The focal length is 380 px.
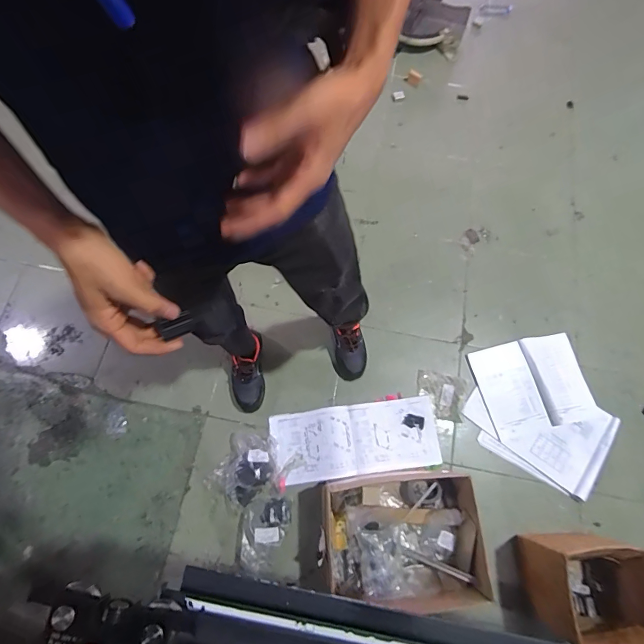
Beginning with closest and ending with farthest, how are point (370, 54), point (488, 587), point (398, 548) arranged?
point (370, 54)
point (488, 587)
point (398, 548)

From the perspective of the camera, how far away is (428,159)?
5.035 feet

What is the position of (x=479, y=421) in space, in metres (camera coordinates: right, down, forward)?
(0.476, 0.303, 1.159)

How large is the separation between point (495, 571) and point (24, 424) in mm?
1413

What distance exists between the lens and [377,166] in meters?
1.51

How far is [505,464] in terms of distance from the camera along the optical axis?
1107mm

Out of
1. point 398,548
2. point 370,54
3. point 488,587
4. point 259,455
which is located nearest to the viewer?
point 370,54

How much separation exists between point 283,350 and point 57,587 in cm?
85.5

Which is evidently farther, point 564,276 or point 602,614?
point 564,276

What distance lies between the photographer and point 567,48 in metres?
1.68

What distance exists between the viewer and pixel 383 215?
56.61 inches

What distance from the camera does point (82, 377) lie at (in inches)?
48.22

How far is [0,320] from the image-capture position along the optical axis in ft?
4.21

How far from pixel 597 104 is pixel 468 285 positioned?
1020 mm

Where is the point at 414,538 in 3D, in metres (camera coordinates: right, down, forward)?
(0.248, 0.581, 1.030)

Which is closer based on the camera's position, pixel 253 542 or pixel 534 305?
pixel 253 542

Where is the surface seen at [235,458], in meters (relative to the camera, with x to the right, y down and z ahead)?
(-0.252, 0.398, 1.122)

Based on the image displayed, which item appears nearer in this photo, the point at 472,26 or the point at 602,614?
the point at 602,614

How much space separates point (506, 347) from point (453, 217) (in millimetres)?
527

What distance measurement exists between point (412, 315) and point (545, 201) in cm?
66.9

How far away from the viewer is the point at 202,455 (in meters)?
1.15

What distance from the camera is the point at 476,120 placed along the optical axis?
1.56 m

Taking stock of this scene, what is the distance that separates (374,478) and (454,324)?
56.2 centimetres
